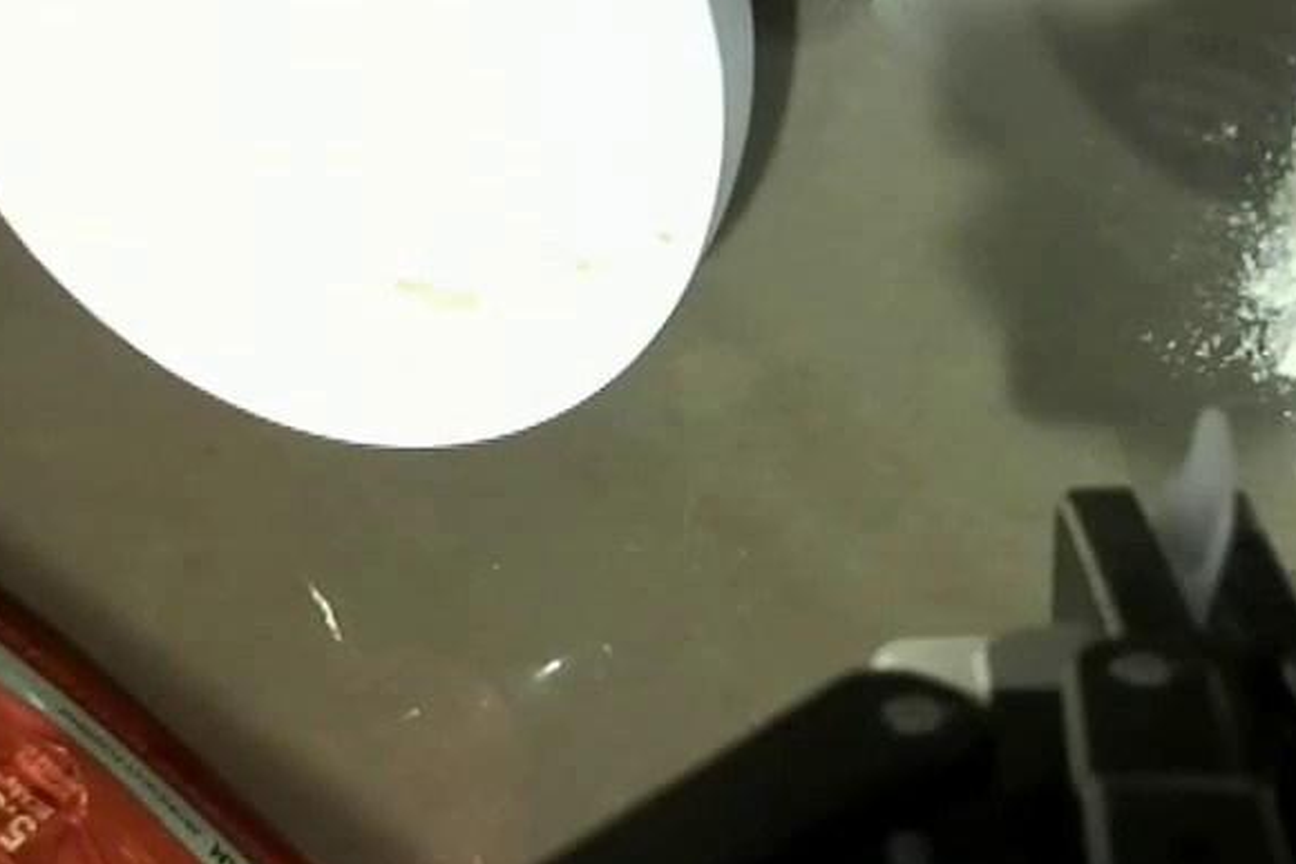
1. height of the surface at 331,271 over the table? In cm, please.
~6.2 centimetres
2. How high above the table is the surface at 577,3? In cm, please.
~6.2 centimetres
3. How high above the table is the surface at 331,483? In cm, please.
~0.0 centimetres
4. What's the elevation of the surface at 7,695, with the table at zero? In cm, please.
~3.6 centimetres
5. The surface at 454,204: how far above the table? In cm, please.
~5.8 centimetres
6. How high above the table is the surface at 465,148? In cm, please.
~5.8 centimetres
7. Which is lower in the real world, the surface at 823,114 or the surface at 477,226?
The surface at 823,114
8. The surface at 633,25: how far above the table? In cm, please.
~6.4 centimetres
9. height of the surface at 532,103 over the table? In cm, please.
~5.9 centimetres
